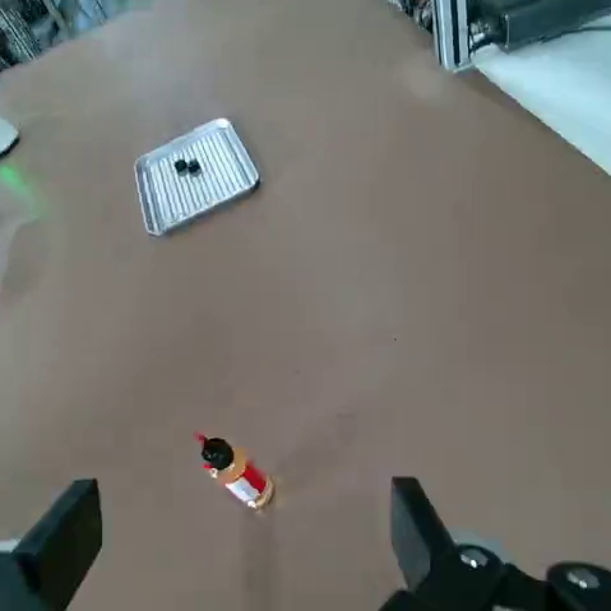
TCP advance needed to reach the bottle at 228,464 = 0.24 m.
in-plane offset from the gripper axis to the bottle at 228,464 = Left: 0.03 m; down: 0.10 m.
